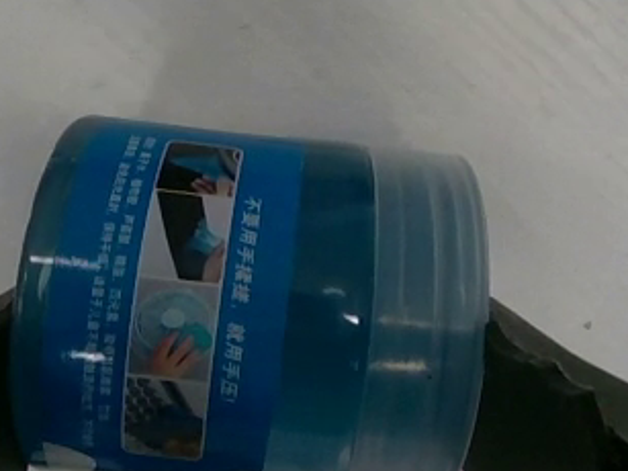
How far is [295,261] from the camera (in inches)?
4.63

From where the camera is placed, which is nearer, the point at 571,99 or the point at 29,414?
the point at 29,414

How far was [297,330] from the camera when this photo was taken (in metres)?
0.117

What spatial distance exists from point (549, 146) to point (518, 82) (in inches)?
0.64

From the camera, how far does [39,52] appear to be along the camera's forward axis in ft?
0.572

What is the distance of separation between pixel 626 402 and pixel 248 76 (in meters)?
0.112

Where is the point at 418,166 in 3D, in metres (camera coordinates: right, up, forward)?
(0.017, 0.011, 0.133)

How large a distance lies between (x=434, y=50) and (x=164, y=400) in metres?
0.098

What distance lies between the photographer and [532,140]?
0.591 ft

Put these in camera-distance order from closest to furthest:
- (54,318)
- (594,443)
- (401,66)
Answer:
(594,443)
(54,318)
(401,66)

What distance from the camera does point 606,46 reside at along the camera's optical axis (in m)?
0.173

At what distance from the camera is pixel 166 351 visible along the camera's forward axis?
0.114 metres

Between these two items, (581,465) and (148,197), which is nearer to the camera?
(581,465)

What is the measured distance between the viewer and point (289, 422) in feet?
0.394

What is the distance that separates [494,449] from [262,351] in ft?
0.118

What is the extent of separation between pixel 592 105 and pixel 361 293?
0.289 ft

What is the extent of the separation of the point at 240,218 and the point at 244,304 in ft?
0.042

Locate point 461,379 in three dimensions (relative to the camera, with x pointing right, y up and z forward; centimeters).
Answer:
(2.2, -2.2, 12.1)

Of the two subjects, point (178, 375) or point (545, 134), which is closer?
point (178, 375)

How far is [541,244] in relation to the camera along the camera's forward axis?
189 millimetres

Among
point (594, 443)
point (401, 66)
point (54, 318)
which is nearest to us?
point (594, 443)

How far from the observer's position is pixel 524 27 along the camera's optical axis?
17.1 centimetres

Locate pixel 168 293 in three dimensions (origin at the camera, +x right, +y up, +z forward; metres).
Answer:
(-0.021, -0.008, 0.114)
